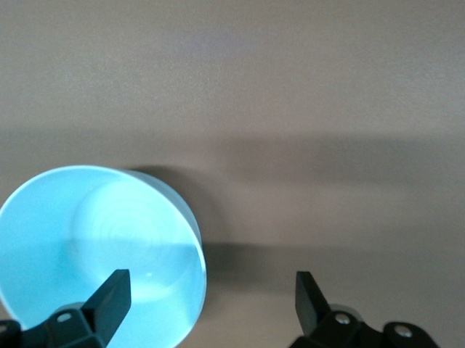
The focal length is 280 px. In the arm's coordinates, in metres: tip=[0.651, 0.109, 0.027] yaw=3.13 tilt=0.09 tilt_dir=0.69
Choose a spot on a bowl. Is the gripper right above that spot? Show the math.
Bowl: pixel (95, 239)
Where the gripper would land: (221, 253)
Offset right in the picture ≈ -0.084 m
Offset up in the picture ≈ 0.012 m
Picture right, in the arm's axes = (cos(yaw), sin(yaw)) = (cos(3.13), sin(3.13)) = (-1.000, 0.012)
Picture up, in the arm's axes = (-sin(yaw), cos(yaw)) = (-0.012, -1.000)
Move = offset right · picture right + offset up · picture up = -0.084 · (-1.000, 0.012) + 0.012 · (-0.012, -1.000) = (0.084, -0.013) m
Target = tip + move = (0.651, 0.109) + (0.084, -0.013) = (0.735, 0.096) m
Length of the move = √(0.084² + (-0.013)²) = 0.085 m
Lined up (within 0.02 m)? 0.085 ≥ 0.02, so no
